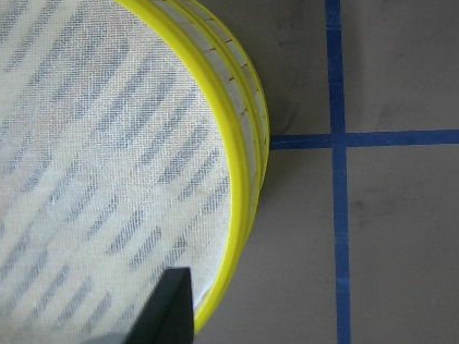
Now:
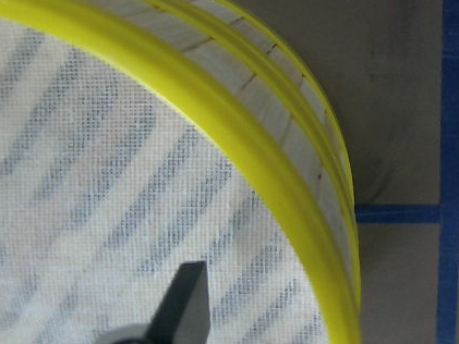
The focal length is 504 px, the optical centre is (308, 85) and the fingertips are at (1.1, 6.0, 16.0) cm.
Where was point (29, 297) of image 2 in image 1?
[46, 165]
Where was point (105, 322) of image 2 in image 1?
[95, 180]
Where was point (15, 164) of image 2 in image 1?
[41, 76]
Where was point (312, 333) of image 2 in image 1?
[227, 183]
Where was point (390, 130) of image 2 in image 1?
[294, 80]
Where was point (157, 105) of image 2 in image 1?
[131, 36]
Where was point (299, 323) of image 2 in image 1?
[219, 177]
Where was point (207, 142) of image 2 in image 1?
[163, 59]
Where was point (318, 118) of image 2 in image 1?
[238, 63]
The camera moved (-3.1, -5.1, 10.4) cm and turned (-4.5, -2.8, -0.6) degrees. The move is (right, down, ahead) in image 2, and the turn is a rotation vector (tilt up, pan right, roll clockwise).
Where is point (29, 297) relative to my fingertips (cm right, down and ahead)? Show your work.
Same point in image 1: (46, 165)
Lens distortion: small
With the camera's turn undone = (46, 165) rotated by (4.5, 2.8, 0.6) degrees = (78, 121)
Parallax in y = 121 - 297 = -176 px
Pixels from centre = 121 - 85 = 36 px
Depth = (focal length * move down - pixels from centre * move ahead) / parallax = (504 * (-5.1) - 36 * 10.4) / (-176) = (-2570.4 - 374.4) / (-176) = -2944.8 / (-176) = 16.7 cm
Right of the camera = (x - centre x) * depth / focal length = (29 - 308) * 16.7 / 504 = -9.2 cm
Down from the camera = (y - centre y) * depth / focal length = (297 - 85) * 16.7 / 504 = 7.0 cm
From the fingertips = (right, down, depth) - fingertips = (-9.2, 7.0, 16.7) - (1.1, 6.0, 16.0) = (-10.3, 1.0, 0.7) cm
Is that point where the fingertips would close? no
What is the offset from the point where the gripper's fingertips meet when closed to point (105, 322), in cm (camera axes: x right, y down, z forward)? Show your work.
Same point in image 1: (95, 180)
Lens distortion: small
With the camera's turn undone = (95, 180) rotated by (4.5, 2.8, 0.6) degrees = (125, 136)
Parallax in y = 136 - 322 = -186 px
Pixels from centre = 136 - 85 = 51 px
Depth = (focal length * move down - pixels from centre * move ahead) / parallax = (504 * (-5.1) - 51 * 10.4) / (-186) = (-2570.4 - 530.4) / (-186) = -3100.8 / (-186) = 16.7 cm
Right of the camera = (x - centre x) * depth / focal length = (105 - 308) * 16.7 / 504 = -6.7 cm
Down from the camera = (y - centre y) * depth / focal length = (322 - 85) * 16.7 / 504 = 7.9 cm
From the fingertips = (right, down, depth) - fingertips = (-6.7, 7.9, 16.7) - (1.1, 6.0, 16.0) = (-7.8, 1.9, 0.7) cm
Is that point where the fingertips would close? no
